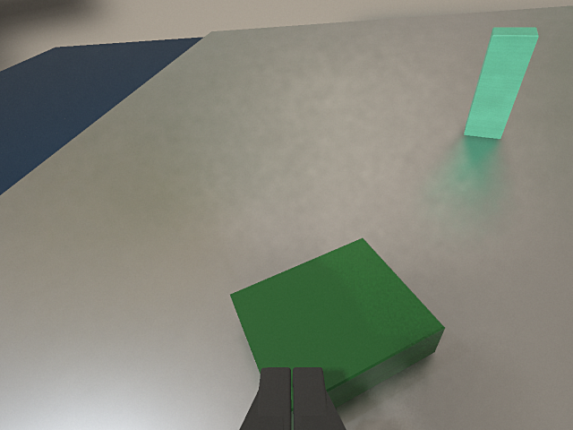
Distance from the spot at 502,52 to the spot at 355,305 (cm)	25.0
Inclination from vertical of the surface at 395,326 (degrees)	90
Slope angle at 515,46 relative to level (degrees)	90
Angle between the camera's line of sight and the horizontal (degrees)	42
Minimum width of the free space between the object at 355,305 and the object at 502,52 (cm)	19.8
